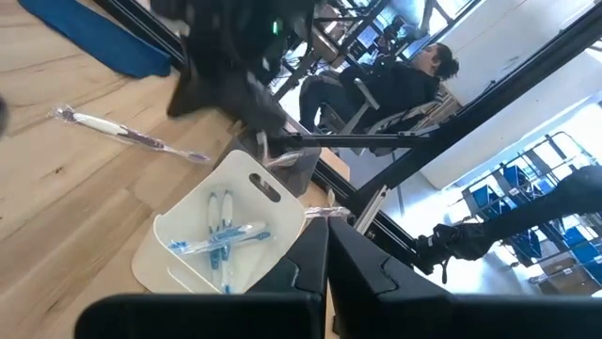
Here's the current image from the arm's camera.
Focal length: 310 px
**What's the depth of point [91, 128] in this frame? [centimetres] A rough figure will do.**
roughly 38 cm

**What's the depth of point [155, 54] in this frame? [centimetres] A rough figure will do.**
roughly 54 cm

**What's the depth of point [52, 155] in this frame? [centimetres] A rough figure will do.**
roughly 33 cm

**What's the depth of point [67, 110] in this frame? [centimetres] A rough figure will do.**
roughly 37 cm

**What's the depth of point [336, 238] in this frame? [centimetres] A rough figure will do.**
roughly 9 cm

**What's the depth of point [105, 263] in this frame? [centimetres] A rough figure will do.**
roughly 30 cm

